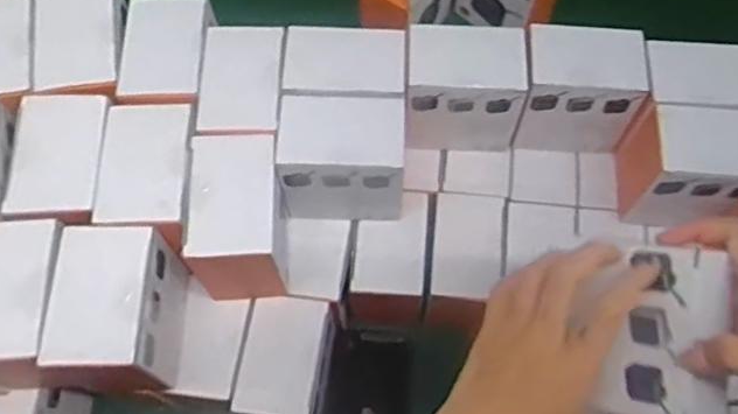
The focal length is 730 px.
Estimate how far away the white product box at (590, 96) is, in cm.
64.4
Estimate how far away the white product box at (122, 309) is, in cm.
53.9
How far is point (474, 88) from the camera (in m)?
0.606
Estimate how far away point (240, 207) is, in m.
0.540
